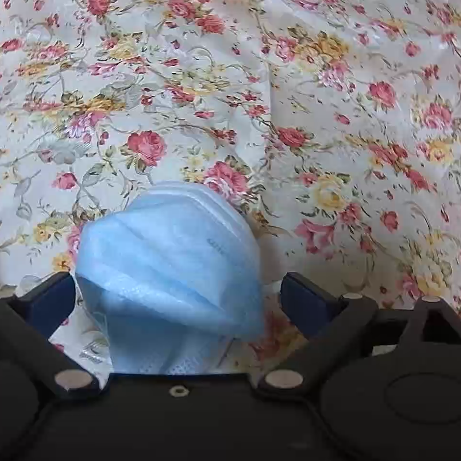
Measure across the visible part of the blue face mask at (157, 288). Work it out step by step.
Actual span ~ 7.6 cm
Endpoints: (93, 316), (257, 245)
Apparent span = sqrt((257 - 93)**2 + (316 - 245)**2) = 179 px
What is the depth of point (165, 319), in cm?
13.2
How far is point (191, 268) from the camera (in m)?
0.14
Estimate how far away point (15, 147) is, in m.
0.23
